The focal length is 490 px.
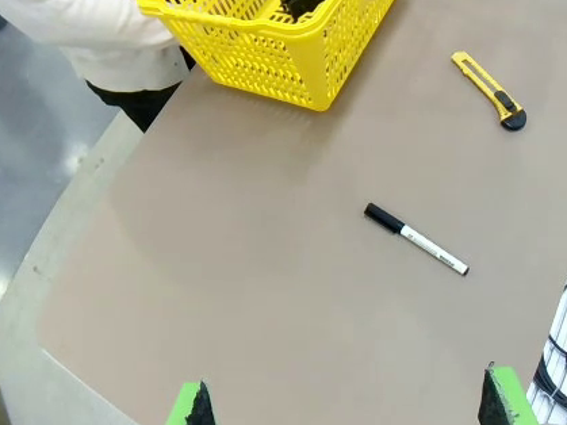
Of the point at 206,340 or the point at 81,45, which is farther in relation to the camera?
the point at 81,45

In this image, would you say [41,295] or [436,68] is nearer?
[436,68]

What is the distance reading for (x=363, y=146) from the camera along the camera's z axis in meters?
0.605

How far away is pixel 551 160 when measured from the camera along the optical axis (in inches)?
21.11

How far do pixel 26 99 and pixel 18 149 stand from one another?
1.075 ft

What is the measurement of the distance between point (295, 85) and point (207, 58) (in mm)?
125

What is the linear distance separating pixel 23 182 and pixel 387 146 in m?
1.935

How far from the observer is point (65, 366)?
575mm

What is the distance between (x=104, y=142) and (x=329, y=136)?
1574 millimetres

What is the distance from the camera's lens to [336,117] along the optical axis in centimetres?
63.4

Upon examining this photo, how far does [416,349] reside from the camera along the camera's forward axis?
1.585 feet

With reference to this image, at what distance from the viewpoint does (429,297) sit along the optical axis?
504 millimetres

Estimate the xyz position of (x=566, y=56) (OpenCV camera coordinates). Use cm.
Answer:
(40.0, -23.1, 59.7)

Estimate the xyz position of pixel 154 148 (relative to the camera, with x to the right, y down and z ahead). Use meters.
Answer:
(-0.185, -0.093, 0.685)

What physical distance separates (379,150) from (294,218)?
0.136 m

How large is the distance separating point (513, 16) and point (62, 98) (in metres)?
2.116

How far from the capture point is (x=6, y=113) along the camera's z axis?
2.290 metres

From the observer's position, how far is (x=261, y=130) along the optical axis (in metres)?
0.652

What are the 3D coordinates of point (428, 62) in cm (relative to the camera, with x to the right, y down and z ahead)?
(19.8, -21.0, 64.0)

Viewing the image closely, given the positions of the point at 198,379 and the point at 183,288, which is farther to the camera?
the point at 183,288

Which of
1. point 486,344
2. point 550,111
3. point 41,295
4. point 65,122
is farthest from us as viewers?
point 65,122

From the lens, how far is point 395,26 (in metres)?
0.683

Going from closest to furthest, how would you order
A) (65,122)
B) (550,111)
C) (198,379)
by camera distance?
(198,379)
(550,111)
(65,122)
